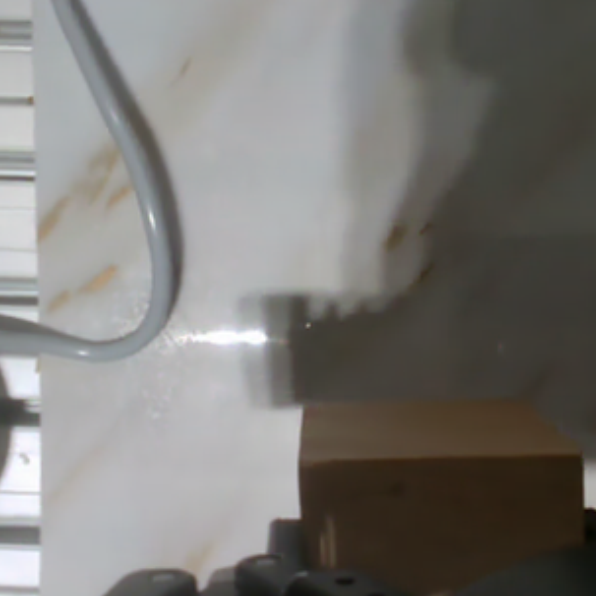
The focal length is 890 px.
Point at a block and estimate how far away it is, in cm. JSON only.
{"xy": [443, 482], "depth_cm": 16.0}
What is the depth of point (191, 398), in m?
0.324
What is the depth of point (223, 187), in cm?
31.5
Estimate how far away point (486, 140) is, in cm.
30.8
